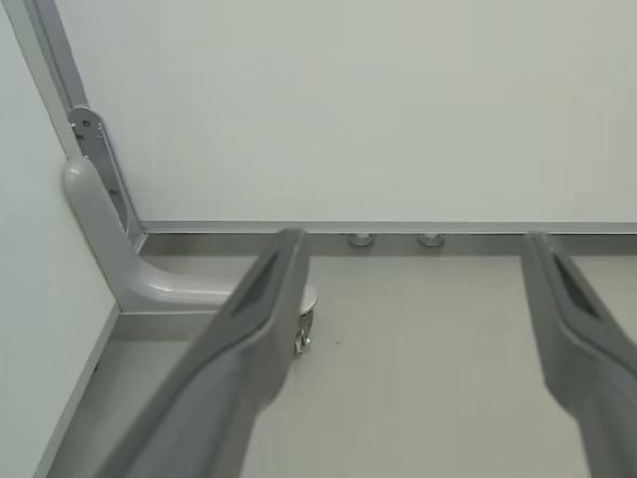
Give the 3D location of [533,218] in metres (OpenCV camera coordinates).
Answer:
(0.278, -0.027, 0.655)

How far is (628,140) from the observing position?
1.865 ft

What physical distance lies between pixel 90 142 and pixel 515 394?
0.54 m

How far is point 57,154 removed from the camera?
1.585 feet

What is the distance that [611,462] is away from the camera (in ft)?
0.21

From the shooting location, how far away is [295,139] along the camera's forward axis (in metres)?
0.60

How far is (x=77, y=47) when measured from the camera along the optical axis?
54.9 cm

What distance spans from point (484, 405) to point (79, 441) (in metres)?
0.42

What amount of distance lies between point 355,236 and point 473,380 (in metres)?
0.26

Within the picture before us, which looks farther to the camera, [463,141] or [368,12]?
[463,141]

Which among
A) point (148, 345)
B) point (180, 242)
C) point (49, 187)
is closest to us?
point (49, 187)

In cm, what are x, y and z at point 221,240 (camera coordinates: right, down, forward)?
(-13.4, 0.1, 78.5)

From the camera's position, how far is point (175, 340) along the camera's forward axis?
66.3 centimetres

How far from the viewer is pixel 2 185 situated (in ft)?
1.38

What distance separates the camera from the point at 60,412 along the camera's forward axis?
0.50 meters

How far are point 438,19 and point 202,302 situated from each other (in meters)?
0.38

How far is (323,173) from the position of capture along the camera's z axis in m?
0.63

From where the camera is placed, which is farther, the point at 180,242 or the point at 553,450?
the point at 180,242

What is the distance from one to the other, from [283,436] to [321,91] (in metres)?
0.36

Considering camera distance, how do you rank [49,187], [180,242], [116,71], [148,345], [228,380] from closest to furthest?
[228,380]
[49,187]
[116,71]
[148,345]
[180,242]

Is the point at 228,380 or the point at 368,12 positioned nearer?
the point at 228,380

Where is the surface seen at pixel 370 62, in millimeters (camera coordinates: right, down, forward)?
(54, -180, 535)

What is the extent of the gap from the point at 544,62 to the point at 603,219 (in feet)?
0.81
